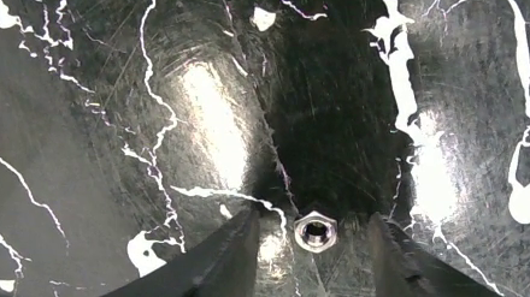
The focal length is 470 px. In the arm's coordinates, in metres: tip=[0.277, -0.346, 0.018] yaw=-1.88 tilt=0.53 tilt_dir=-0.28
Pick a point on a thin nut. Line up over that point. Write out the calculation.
Thin nut: at (313, 232)
Spot straight below the gripper: (314, 219)
Error right in the picture ≈ 0.000 m
Error up in the picture ≈ -0.005 m
Picture right, in the arm's axes = (cos(yaw), sin(yaw)) = (cos(-1.88), sin(-1.88)) = (-0.304, -0.953)
Picture up, in the arm's axes = (-sin(yaw), cos(yaw)) = (0.953, -0.304)
Move = error right × picture right + error up × picture up = 0.000 × (-0.304, -0.953) + (-0.005) × (0.953, -0.304) = (-0.005, 0.002) m
New position = tip + move = (0.277, -0.346) + (-0.005, 0.002) = (0.272, -0.344) m
Distance to move = √((-0.005)² + 0.002²) = 0.005 m
Lined up before the move (within 0.02 m)? 0.005 < 0.02, so yes
